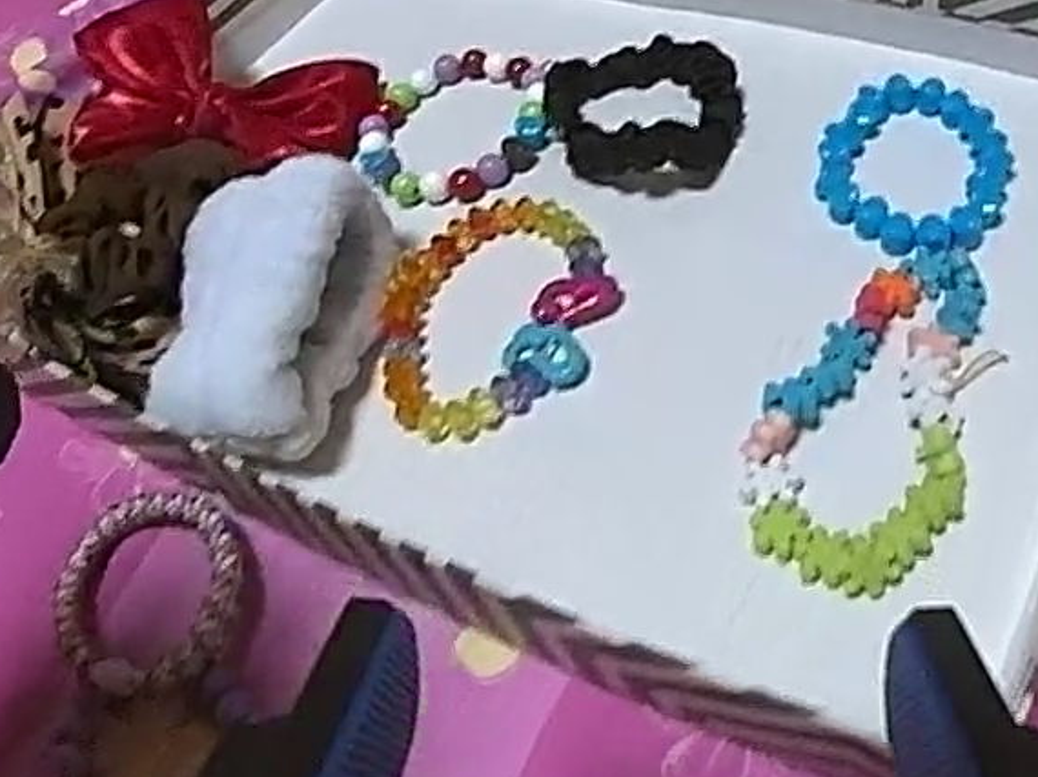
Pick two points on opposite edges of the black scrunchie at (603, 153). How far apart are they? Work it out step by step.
Physical span ≈ 6.0 cm
Edge pixels: (545, 111), (743, 111)
Span in the image = 743 - 545 = 198 px
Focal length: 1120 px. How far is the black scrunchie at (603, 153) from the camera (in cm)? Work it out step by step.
Depth = focal length × physical span / span in the image = 1120 × 6.0 / 198 = 33.9 cm
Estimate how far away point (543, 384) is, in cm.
27.1
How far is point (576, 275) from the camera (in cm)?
29.0
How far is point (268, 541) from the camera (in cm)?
25.4
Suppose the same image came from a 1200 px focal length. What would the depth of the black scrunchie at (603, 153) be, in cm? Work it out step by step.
Depth = focal length × physical span / span in the image = 1200 × 6.0 / 198 = 36.4 cm
